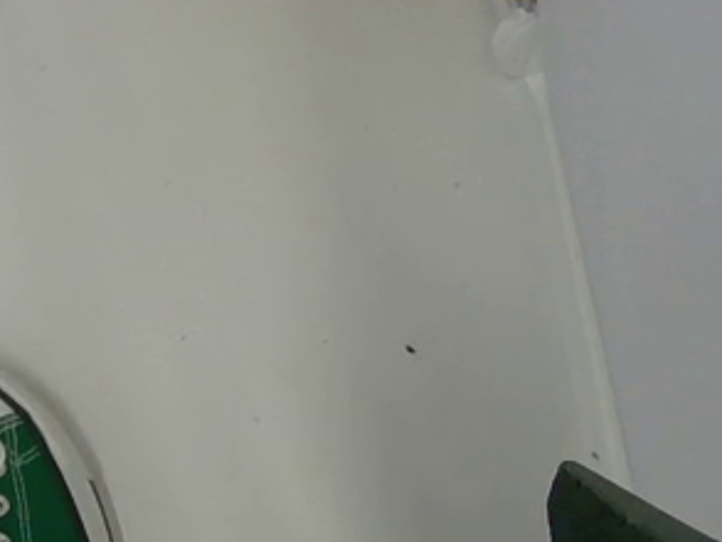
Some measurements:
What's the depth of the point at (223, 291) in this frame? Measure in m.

0.446 meters

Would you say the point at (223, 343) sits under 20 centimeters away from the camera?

No

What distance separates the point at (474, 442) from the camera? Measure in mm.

401 millimeters

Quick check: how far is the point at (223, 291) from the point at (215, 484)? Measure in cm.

9.0 centimeters

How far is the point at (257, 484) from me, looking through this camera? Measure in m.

0.405 meters

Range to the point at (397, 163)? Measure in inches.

18.2 inches

